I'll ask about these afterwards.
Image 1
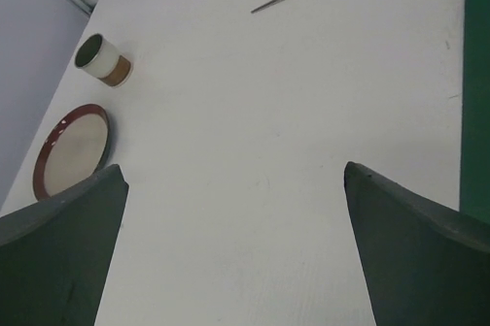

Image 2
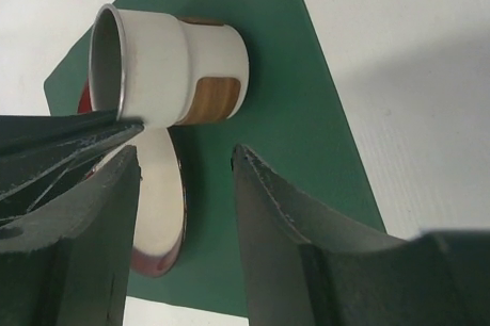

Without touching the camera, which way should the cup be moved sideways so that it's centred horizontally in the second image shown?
right

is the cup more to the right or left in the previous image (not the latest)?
left

